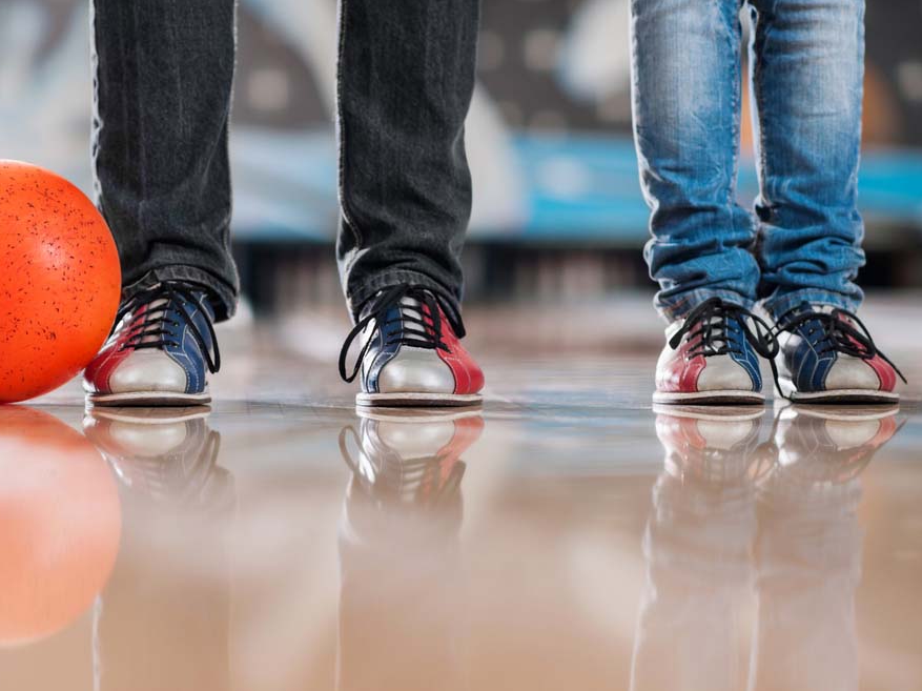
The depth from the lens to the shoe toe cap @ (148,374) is 1.5 m.
